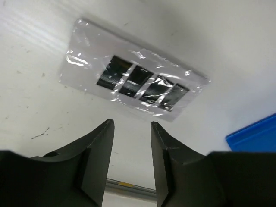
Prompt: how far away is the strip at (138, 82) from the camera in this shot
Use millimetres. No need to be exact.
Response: 211 mm

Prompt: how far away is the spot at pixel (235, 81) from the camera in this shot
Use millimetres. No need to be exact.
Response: 226 mm

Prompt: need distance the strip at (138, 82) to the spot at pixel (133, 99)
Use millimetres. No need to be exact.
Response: 27 mm

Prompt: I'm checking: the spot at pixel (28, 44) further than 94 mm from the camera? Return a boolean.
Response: true

